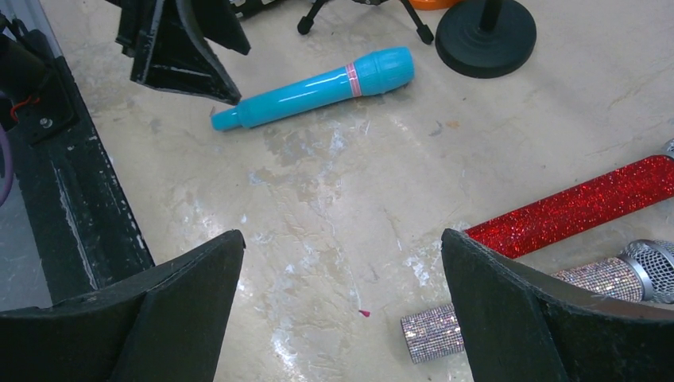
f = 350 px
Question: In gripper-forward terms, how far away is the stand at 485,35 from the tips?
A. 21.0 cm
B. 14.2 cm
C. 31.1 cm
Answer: C

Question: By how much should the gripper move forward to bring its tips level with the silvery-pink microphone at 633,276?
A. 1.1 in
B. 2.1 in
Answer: B

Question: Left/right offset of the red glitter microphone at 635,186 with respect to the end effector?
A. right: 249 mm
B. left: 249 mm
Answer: A

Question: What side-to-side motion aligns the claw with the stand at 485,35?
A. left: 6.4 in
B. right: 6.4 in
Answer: B

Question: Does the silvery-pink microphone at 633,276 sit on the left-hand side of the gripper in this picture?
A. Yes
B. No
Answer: B

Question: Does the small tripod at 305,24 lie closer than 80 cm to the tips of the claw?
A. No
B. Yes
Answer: B

